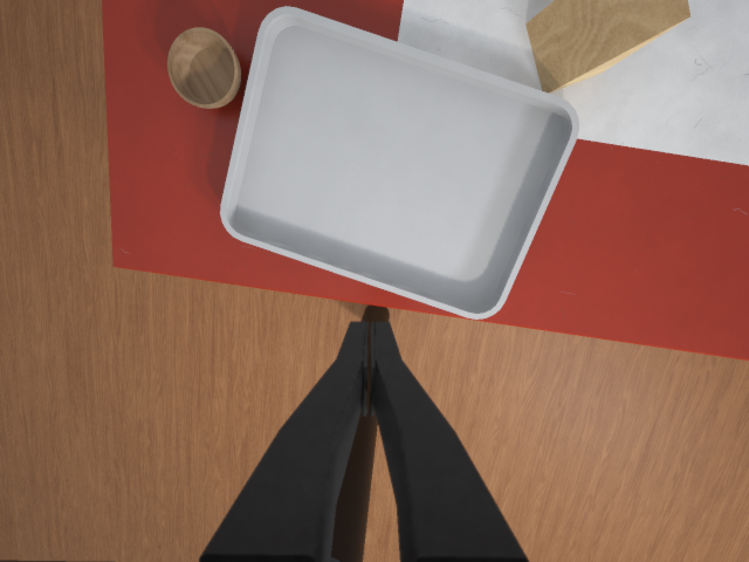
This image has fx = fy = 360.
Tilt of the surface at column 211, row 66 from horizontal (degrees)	0°
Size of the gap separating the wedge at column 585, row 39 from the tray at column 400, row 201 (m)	0.004 m
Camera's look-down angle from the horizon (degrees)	76°
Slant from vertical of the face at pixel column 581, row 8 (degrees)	27°
